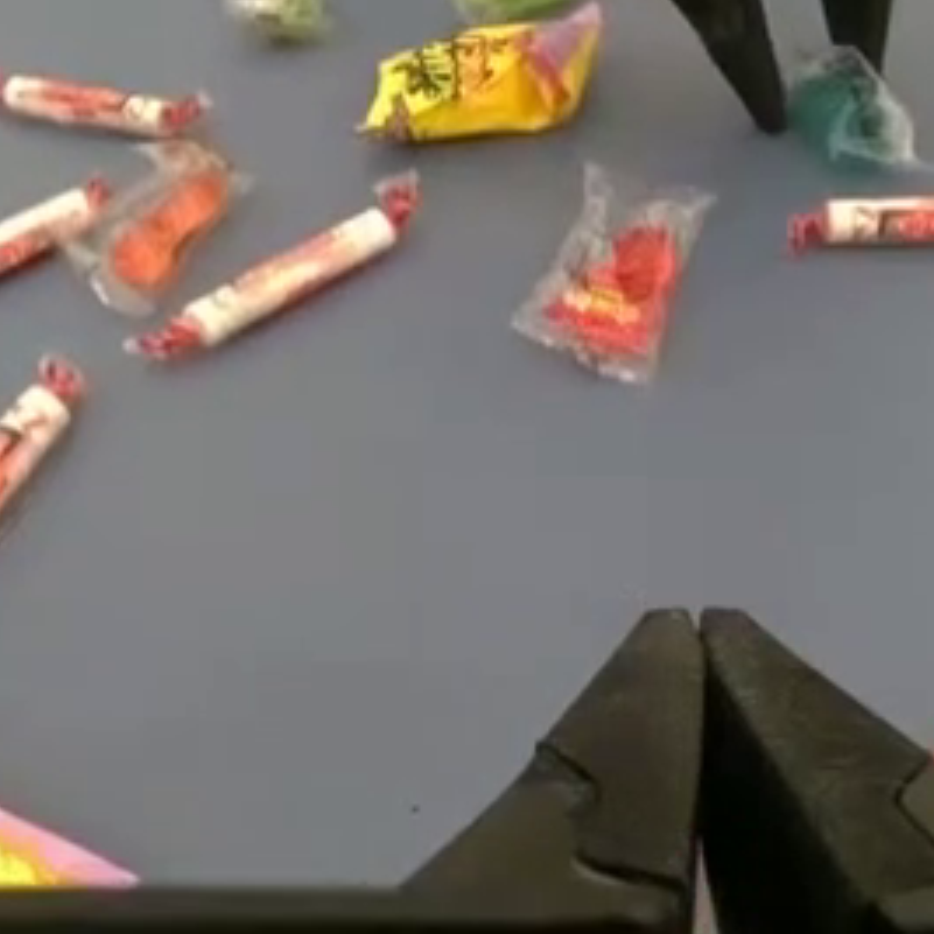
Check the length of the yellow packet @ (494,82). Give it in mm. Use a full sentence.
The actual length of the yellow packet @ (494,82) is close to 73 mm.

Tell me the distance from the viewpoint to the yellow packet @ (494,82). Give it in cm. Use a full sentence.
Relative to the camera, the yellow packet @ (494,82) sits at a depth of 35 cm.

